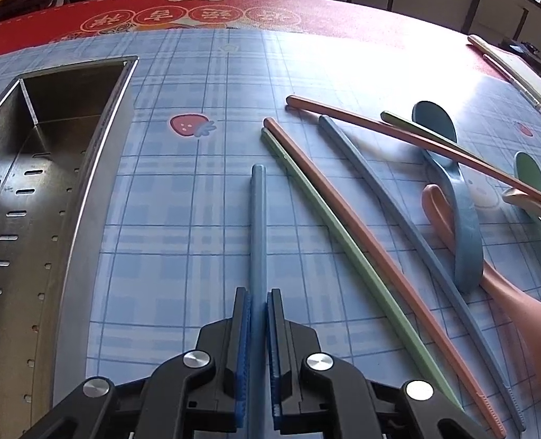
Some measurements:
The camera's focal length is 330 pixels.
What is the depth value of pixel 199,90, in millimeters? Looks like 225 mm.
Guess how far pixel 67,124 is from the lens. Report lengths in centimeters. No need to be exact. 19 cm or so.
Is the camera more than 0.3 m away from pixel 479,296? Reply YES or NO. NO
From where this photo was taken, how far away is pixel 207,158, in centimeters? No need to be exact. The depth is 18 cm.
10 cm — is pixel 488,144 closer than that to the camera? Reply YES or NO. NO
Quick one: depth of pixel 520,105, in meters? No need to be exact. Somewhere near 0.32 m.
